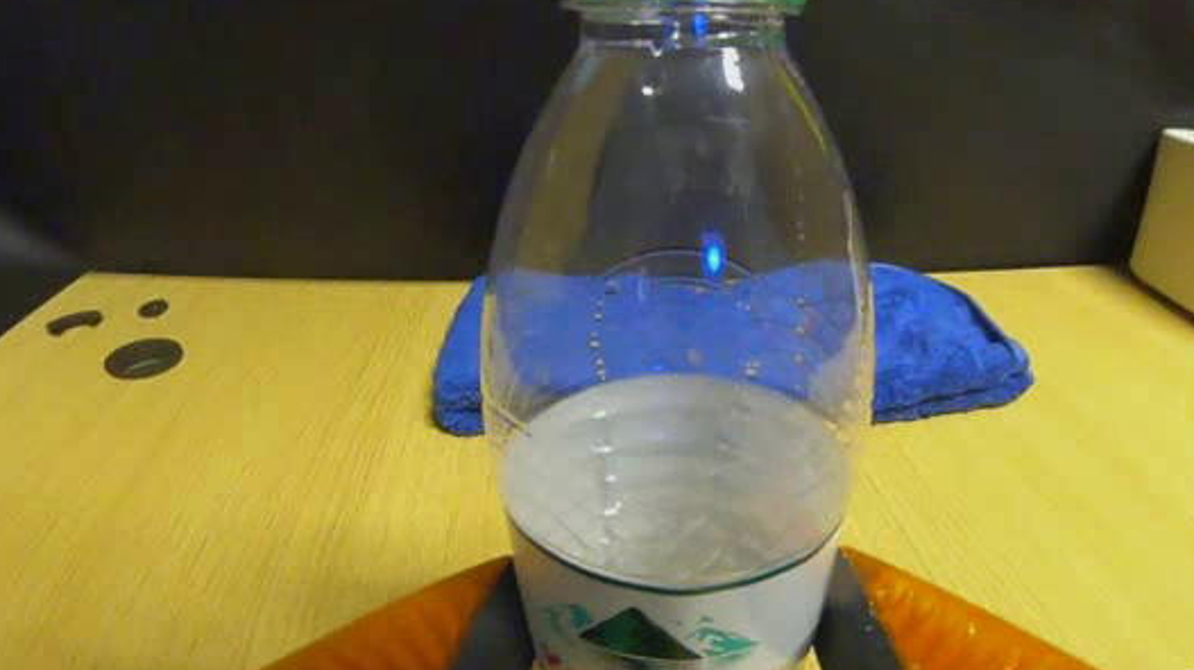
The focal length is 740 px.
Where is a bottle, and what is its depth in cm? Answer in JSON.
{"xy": [683, 252], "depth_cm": 9.0}
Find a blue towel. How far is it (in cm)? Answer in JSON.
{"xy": [954, 365], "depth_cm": 38.1}
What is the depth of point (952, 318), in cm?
42.8
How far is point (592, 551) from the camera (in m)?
0.10
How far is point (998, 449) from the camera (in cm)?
35.3
